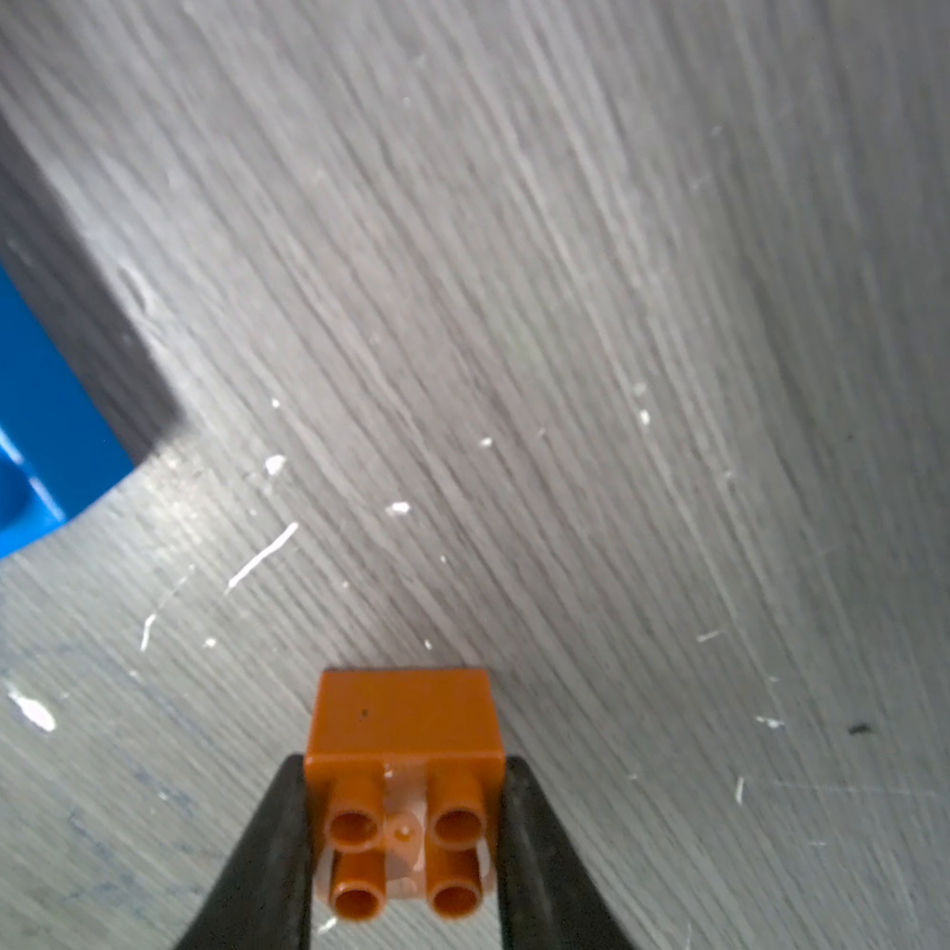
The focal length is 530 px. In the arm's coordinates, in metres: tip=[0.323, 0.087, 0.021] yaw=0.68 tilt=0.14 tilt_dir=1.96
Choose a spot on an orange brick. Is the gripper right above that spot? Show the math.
Orange brick: at (404, 710)
Spot straight below the gripper: (429, 781)
Error right in the image ≈ -0.004 m
Error up in the image ≈ 0.016 m
Image right, in the arm's axes = (cos(yaw), sin(yaw)) = (cos(0.68), sin(0.68)) = (0.778, 0.629)
Image up, in the arm's axes = (-sin(yaw), cos(yaw)) = (-0.629, 0.778)
Move = error right · image right + error up · image up = -0.004 · (0.778, 0.629) + 0.016 · (-0.629, 0.778) = (-0.013, 0.010) m
Target = tip + move = (0.323, 0.087) + (-0.013, 0.010) = (0.310, 0.097) m
Distance to move = √((-0.013)² + 0.010²) = 0.016 m
Lined up (within 0.02 m)? 0.016 < 0.02, so yes
